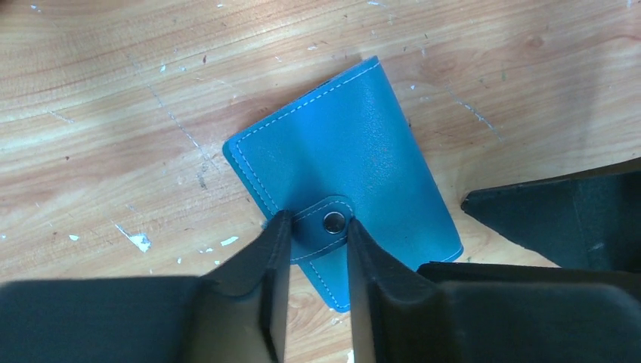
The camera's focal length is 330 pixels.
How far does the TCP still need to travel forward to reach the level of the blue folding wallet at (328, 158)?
approx. 1.6cm
